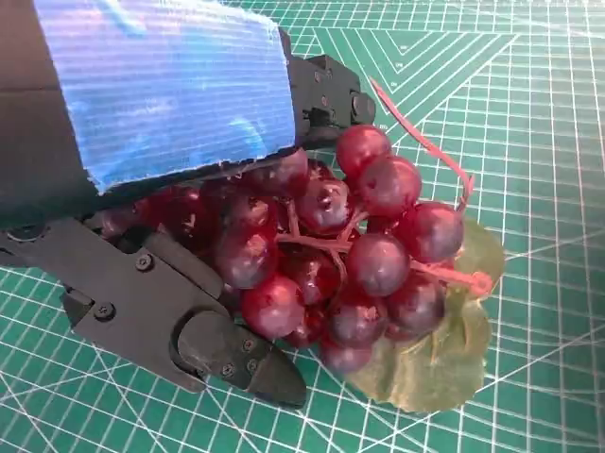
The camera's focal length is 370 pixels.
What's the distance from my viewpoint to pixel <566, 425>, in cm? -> 10.8 centimetres
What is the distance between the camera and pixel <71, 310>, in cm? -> 7.4 centimetres
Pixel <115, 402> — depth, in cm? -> 12.9 centimetres
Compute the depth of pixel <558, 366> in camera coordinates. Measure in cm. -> 11.7 centimetres
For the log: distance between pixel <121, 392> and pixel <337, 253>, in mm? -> 93 millimetres
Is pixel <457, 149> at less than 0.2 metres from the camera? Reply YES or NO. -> YES
